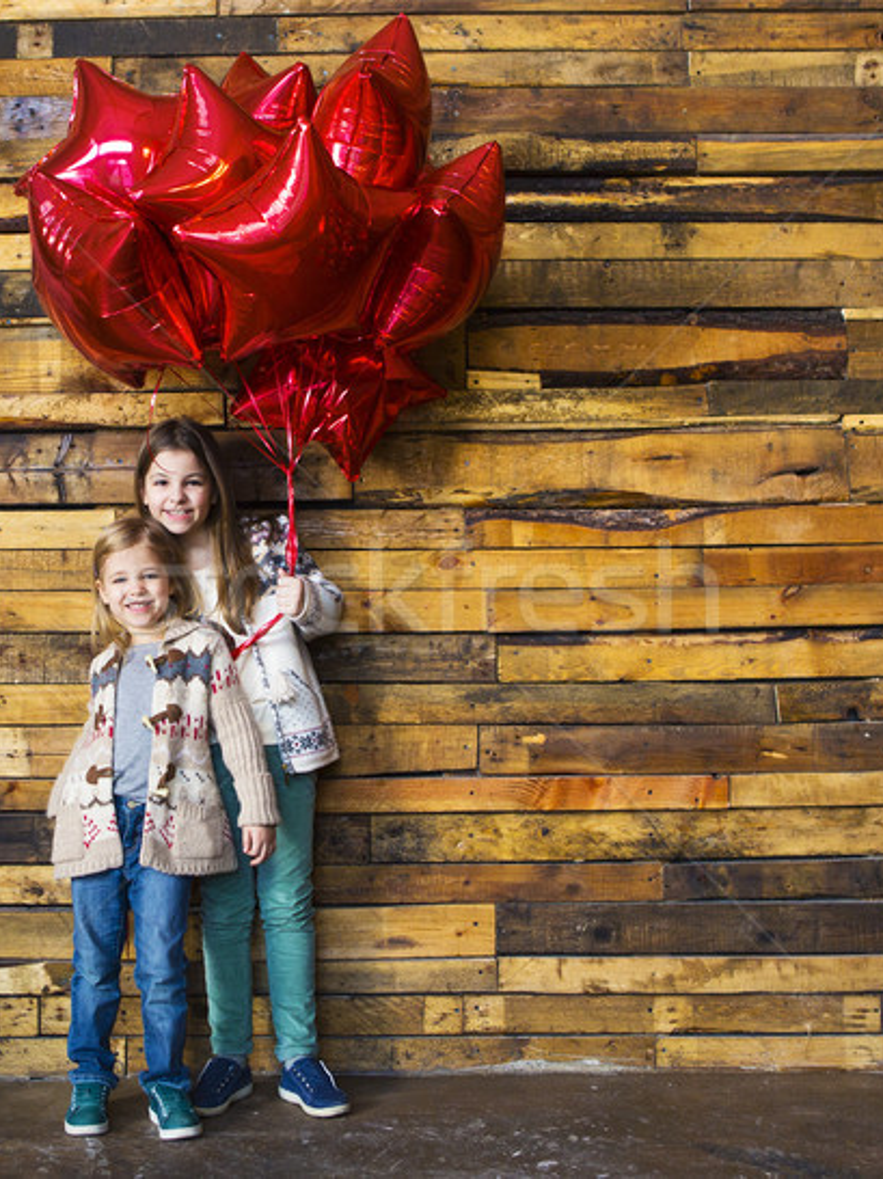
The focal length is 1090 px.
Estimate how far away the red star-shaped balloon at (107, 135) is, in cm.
201.0
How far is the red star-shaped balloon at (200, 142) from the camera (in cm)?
183.9
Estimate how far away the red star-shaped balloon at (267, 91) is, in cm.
204.9
